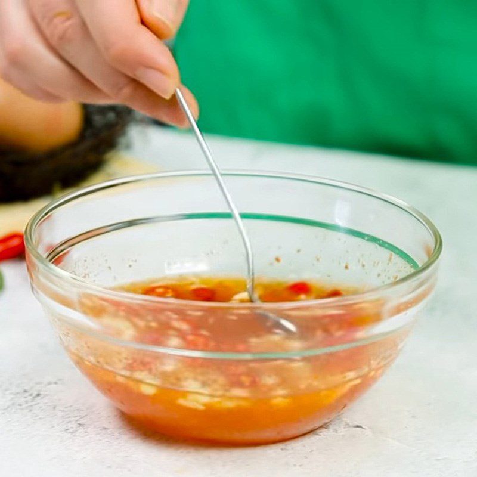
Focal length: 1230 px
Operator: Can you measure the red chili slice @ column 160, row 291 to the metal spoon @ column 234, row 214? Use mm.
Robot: About 49 mm, straight-line.
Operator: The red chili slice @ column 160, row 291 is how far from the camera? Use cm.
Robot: 53.5 cm or so.
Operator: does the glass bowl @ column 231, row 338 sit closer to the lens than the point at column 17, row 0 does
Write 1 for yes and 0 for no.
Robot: 1
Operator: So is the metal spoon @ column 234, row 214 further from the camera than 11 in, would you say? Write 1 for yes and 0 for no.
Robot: 1
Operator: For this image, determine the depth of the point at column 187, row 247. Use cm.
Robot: I'd estimate 58.2 cm.
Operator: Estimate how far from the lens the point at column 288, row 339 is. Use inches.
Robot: Roughly 17.2 in from the viewpoint.
